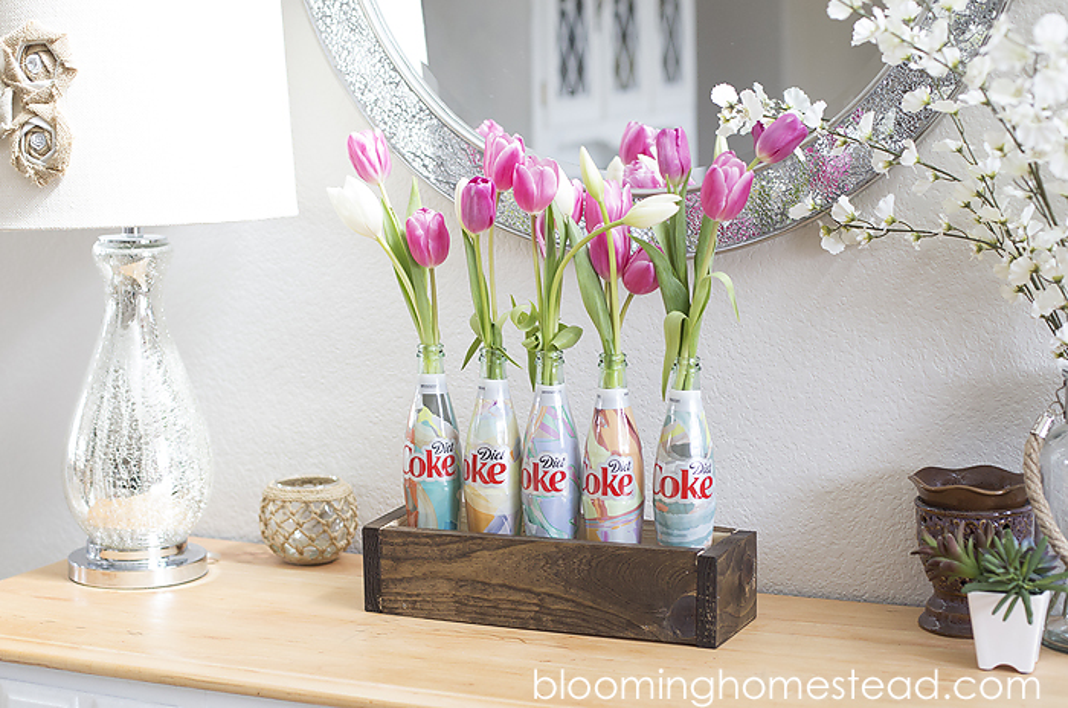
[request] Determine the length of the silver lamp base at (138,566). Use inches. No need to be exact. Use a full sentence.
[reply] In real life, the silver lamp base at (138,566) is about 6 inches long.
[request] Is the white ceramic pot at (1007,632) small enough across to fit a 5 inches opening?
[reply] Yes.
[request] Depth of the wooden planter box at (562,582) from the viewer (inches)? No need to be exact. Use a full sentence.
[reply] Looking through the camera, the wooden planter box at (562,582) is about 57 inches away.
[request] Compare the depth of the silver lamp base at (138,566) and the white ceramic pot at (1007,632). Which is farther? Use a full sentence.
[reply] Of the silver lamp base at (138,566) and the white ceramic pot at (1007,632), the camera is farther from the silver lamp base.
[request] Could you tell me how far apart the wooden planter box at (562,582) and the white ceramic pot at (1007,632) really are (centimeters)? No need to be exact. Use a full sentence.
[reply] The distance from the wooden planter box at (562,582) to the white ceramic pot at (1007,632) is 40 centimeters.
